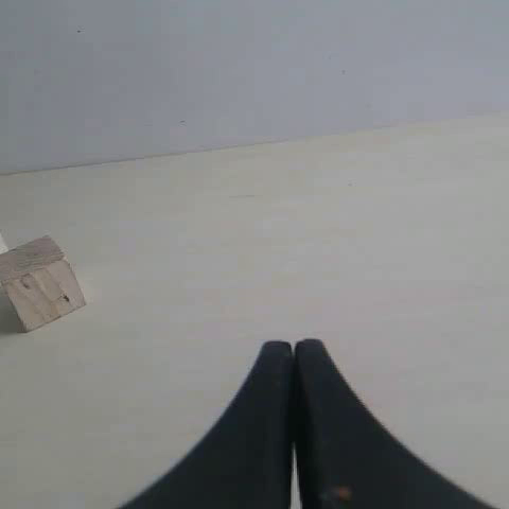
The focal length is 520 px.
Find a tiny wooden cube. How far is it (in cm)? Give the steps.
Pixel: (35, 273)
Edges: (21, 246), (57, 317)
Size in the image = sqrt((57 - 21)^2 + (317 - 246)^2) = 80 px
Real size: about 6.5 cm
Depth = focal length * real size / size in the image = 520 * 6.5 / 80 = 42.2 cm
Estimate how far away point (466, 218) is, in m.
0.486
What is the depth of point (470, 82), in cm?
65.7
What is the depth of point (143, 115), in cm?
66.9
